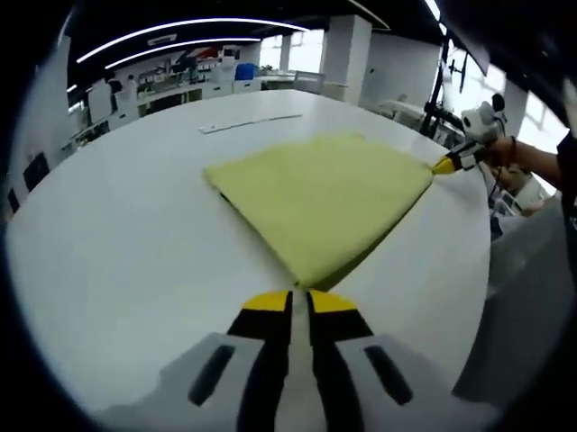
Give me the range from the camera to the point at x=348, y=126.
Options: 97.7cm | 11.9cm | 48.4cm | 24.0cm
Answer: 48.4cm
Give me the range from the camera to the point at x=195, y=94.
Options: 180.5cm | 336.7cm | 628.0cm | 1171.5cm
Answer: 180.5cm
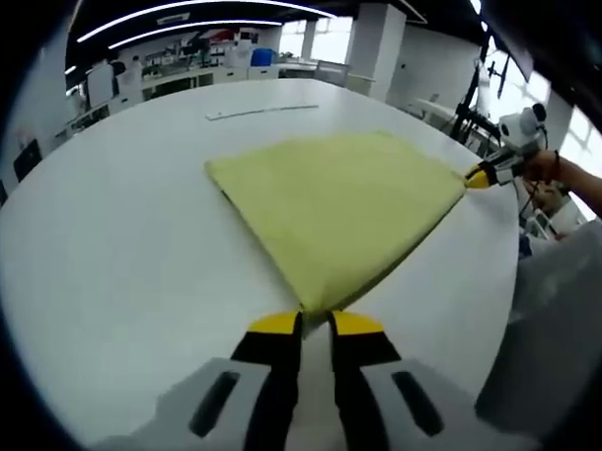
Give me the range from the camera to the point at x=364, y=78.
Options: 274.7cm | 545.9cm | 138.2cm
Answer: 274.7cm
Give me the range from the camera to the point at x=225, y=198.
Options: 41.7cm | 20.5cm | 172.5cm | 84.8cm
Answer: 20.5cm
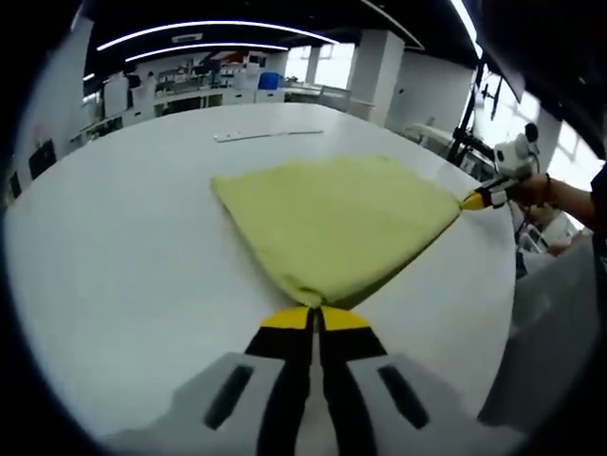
Give me the range from the camera to the point at x=442, y=273.
Options: 18.3cm | 25.8cm
Answer: 18.3cm
Give me the range from the camera to the point at x=228, y=272.
Options: 7.9cm | 15.1cm
Answer: 15.1cm
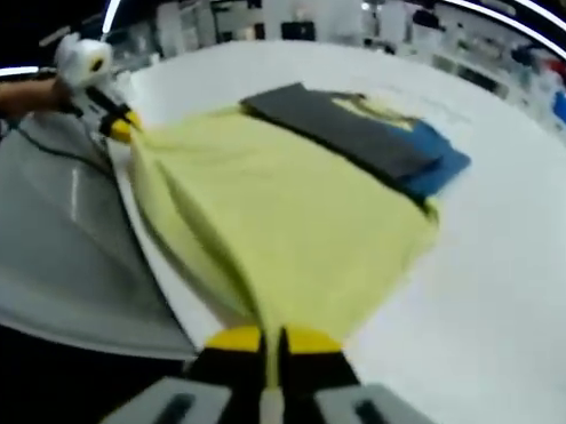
Give me the range from the camera to the point at x=343, y=214.
Options: 12.7cm | 28.3cm | 8.5cm | 19.0cm
Answer: 19.0cm
Give me the range from the camera to the point at x=297, y=329.
Options: 37.6cm | 24.4cm | 10.3cm | 15.9cm
Answer: 10.3cm
